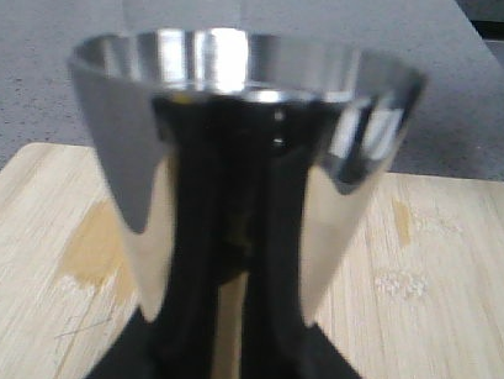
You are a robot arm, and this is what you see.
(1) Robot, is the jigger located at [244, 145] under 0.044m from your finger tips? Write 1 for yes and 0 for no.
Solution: 0
